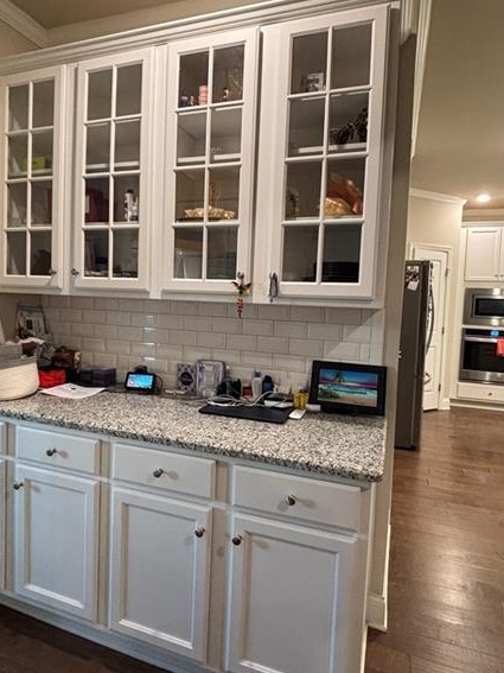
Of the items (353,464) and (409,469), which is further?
(409,469)

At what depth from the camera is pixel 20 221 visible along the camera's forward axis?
2.21m

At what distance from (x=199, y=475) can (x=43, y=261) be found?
4.48 ft

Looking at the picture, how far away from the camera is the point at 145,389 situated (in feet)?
6.99

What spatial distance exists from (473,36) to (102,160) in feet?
6.72

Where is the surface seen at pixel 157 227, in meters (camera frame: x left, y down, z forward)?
(0.42, -0.48, 1.90)

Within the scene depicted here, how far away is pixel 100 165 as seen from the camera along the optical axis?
2.00m

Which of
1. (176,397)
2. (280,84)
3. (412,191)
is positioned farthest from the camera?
(412,191)

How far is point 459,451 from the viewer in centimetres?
437

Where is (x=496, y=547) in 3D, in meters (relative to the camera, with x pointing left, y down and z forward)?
(-1.44, 1.25, 2.70)

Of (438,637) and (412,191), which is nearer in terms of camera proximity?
(438,637)

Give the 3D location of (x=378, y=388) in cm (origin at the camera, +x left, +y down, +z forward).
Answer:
(-52, 21, 185)

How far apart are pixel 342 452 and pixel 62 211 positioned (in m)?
1.64

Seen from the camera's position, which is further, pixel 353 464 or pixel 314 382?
pixel 314 382

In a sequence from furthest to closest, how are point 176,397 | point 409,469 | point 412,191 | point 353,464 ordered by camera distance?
point 412,191
point 409,469
point 176,397
point 353,464

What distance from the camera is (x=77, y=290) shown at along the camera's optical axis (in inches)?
81.2

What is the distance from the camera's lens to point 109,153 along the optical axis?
198 centimetres

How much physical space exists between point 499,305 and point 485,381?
1020 millimetres

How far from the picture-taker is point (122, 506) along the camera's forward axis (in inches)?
64.4

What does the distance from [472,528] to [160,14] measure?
11.4 ft

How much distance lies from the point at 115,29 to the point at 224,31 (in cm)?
81

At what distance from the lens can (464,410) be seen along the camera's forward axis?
601cm

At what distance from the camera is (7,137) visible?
7.05 ft
